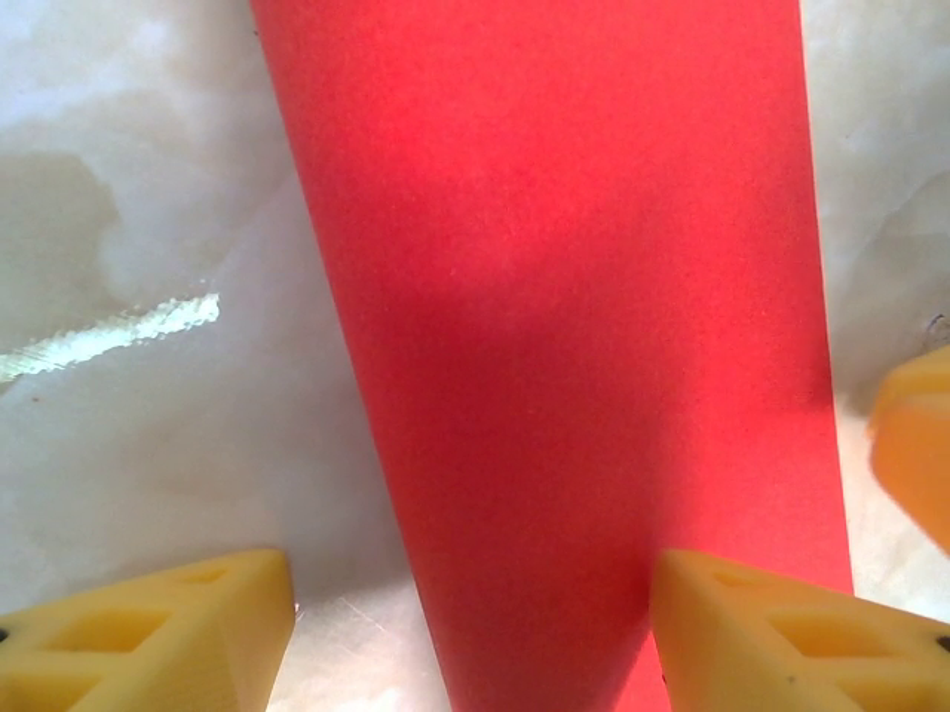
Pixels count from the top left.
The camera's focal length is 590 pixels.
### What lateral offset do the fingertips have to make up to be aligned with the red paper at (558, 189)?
Right: 1.3 cm

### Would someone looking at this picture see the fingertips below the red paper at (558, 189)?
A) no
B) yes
B) yes

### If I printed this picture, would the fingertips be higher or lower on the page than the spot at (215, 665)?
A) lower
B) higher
B) higher

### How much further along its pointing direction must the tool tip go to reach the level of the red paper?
2.3 cm

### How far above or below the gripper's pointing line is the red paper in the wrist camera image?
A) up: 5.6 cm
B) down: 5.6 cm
A) up: 5.6 cm

